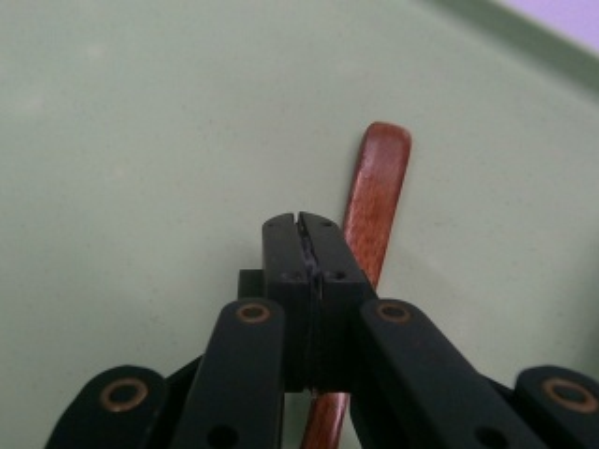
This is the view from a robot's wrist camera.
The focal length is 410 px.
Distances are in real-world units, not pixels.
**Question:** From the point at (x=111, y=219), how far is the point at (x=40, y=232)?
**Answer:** 0.024 meters.

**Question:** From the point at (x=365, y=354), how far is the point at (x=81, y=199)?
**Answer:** 0.112 meters.

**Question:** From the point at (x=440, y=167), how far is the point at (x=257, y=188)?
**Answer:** 0.063 meters.

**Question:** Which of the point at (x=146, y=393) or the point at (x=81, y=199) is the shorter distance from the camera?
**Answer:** The point at (x=146, y=393).

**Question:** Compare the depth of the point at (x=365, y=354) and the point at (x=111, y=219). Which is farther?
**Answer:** The point at (x=111, y=219).

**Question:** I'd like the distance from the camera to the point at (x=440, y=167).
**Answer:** 0.144 meters.

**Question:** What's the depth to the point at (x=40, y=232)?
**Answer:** 0.129 meters.

